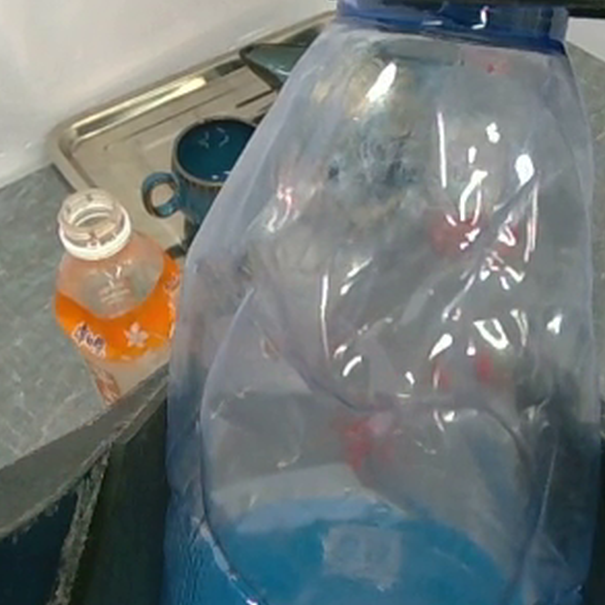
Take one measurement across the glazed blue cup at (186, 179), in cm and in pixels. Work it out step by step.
Actual size ≈ 9.3 cm
Edges: (162, 217), (225, 118)
Apparent size = √((225 − 162)² + (217 − 118)²) = 117 px
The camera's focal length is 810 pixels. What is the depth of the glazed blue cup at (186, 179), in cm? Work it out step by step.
Depth = focal length × actual size ÷ apparent size = 810 × 9.3 ÷ 117 = 64.4 cm
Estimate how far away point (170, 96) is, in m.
0.756
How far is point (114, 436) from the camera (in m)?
0.104
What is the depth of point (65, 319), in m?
0.392
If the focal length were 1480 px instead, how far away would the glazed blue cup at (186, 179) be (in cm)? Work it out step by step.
Depth = focal length × actual size ÷ apparent size = 1480 × 9.3 ÷ 117 = 117.6 cm
